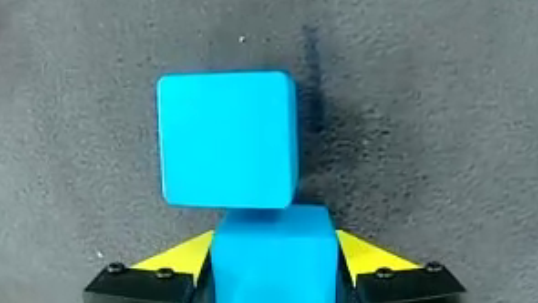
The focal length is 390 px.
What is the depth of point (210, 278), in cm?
8.5
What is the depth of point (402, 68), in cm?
10.9
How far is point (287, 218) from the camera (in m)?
0.094
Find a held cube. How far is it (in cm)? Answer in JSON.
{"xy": [274, 274], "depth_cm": 8.4}
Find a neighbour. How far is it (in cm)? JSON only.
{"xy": [225, 139], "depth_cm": 8.3}
